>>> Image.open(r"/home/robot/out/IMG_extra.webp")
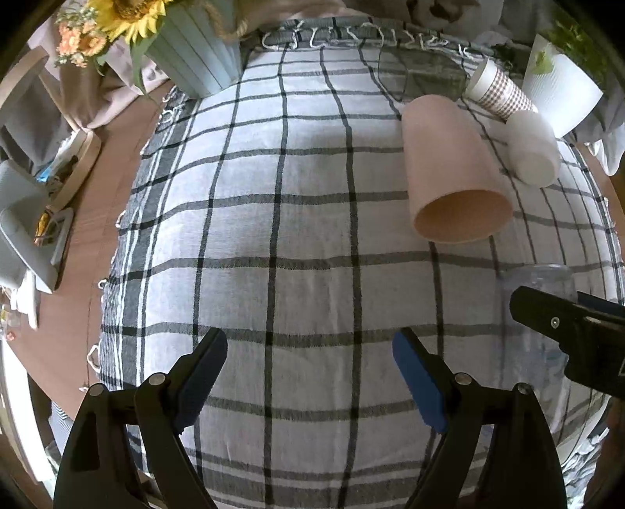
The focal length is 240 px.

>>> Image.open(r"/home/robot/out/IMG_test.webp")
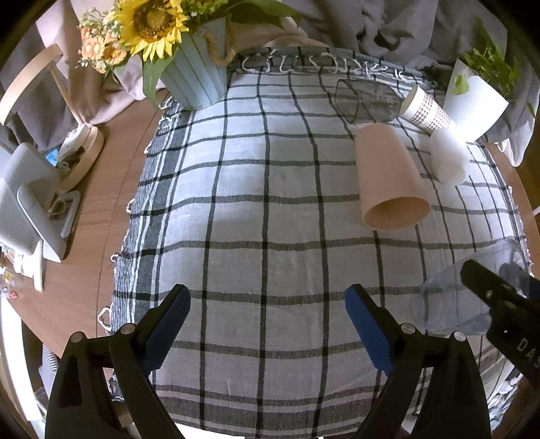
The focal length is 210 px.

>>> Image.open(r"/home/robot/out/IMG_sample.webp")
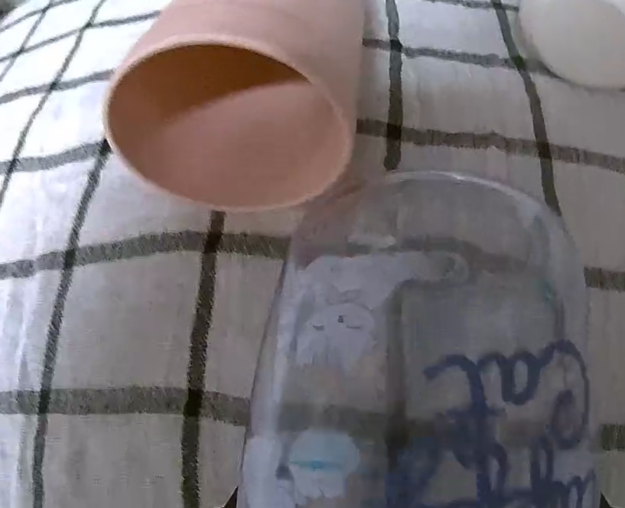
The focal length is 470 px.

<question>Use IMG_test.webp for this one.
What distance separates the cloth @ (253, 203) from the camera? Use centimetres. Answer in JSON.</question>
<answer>{"value_cm": 22.9}</answer>
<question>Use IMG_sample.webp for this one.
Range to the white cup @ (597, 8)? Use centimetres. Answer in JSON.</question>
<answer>{"value_cm": 13.7}</answer>
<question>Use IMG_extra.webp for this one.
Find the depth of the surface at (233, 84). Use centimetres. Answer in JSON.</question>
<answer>{"value_cm": 26.1}</answer>
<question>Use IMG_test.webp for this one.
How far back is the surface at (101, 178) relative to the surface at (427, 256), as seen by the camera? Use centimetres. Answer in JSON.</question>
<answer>{"value_cm": 10.1}</answer>
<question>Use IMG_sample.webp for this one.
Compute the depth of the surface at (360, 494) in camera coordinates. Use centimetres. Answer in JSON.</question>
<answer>{"value_cm": 6.3}</answer>
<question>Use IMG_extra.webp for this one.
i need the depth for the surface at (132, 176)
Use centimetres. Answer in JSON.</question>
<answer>{"value_cm": 23.4}</answer>
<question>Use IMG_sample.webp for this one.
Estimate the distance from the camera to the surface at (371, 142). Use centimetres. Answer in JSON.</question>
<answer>{"value_cm": 16.9}</answer>
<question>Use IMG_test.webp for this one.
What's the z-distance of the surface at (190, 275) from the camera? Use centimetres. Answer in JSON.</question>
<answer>{"value_cm": 20.4}</answer>
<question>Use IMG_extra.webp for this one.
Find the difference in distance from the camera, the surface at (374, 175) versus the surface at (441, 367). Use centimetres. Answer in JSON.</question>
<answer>{"value_cm": 11.3}</answer>
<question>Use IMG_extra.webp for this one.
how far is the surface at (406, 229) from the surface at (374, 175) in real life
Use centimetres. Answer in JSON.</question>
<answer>{"value_cm": 5.4}</answer>
